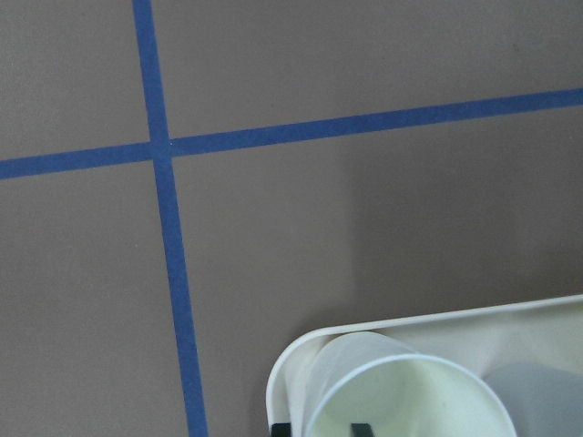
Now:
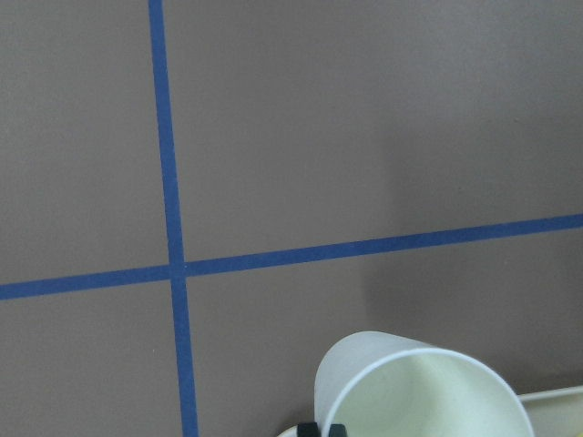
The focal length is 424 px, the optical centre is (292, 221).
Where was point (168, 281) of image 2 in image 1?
[150, 162]
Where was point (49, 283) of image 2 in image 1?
[5, 167]
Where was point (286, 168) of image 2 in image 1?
[292, 21]
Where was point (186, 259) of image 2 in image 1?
[171, 136]
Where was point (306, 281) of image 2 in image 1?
[320, 161]
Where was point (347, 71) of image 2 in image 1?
out of view
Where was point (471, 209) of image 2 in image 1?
[524, 71]
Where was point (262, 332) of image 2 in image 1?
[268, 223]
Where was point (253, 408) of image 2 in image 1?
[259, 310]
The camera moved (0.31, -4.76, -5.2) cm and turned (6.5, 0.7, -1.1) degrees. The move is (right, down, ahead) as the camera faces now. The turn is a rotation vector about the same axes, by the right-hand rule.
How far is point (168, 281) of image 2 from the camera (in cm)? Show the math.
Match in image 1: (150, 162)
Lens distortion: small
Corrected for the turn = (150, 162) rotated by (-6.5, -0.7, 1.1) degrees = (146, 208)
Disparity in y = 208 - 281 = -73 px
Pixels from centre = 208 - 221 = -13 px
Depth = (focal length * move down - pixels from centre * move ahead) / disparity = (424 * (-4.76) - (-13) * (-5.2)) / (-73) = (-2018.24 - 67.6) / (-73) = -2085.84 / (-73) = 28.6 cm
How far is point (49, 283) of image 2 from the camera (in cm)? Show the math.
Match in image 1: (5, 167)
Lens distortion: small
Corrected for the turn = (5, 167) rotated by (-6.5, -0.7, 1.1) degrees = (1, 210)
Disparity in y = 210 - 283 = -73 px
Pixels from centre = 210 - 221 = -11 px
Depth = (focal length * move down - pixels from centre * move ahead) / disparity = (424 * (-4.76) - (-11) * (-5.2)) / (-73) = (-2018.24 - 57.2) / (-73) = -2075.44 / (-73) = 28.4 cm
